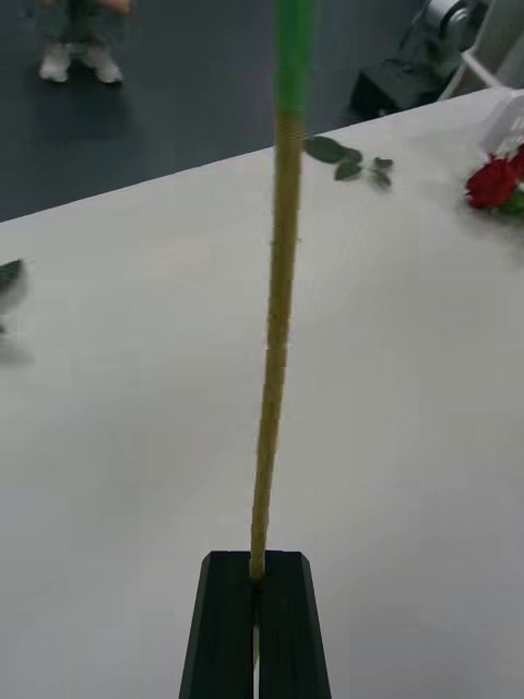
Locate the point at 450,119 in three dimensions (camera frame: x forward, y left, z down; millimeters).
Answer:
(827, -372, -450)

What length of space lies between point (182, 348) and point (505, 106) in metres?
0.642

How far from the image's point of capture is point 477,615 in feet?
1.123

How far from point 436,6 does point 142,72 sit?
1391mm

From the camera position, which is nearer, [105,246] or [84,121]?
[105,246]

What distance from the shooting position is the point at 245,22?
8.901ft

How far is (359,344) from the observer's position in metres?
0.471

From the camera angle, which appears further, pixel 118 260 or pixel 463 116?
pixel 463 116

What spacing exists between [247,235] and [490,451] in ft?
1.190

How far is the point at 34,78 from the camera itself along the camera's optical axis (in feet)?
6.345

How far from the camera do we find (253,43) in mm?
2577

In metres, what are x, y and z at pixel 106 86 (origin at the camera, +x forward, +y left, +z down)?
(2.006, 0.725, -1.248)

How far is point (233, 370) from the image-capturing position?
42.0 centimetres

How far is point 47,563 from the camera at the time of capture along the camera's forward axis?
0.991 ft

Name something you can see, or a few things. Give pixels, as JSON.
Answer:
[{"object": "thin green stem", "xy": [273, 328]}]

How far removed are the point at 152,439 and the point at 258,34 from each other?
10.095 feet

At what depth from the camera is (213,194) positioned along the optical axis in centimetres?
55.8

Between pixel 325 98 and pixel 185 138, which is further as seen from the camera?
pixel 325 98
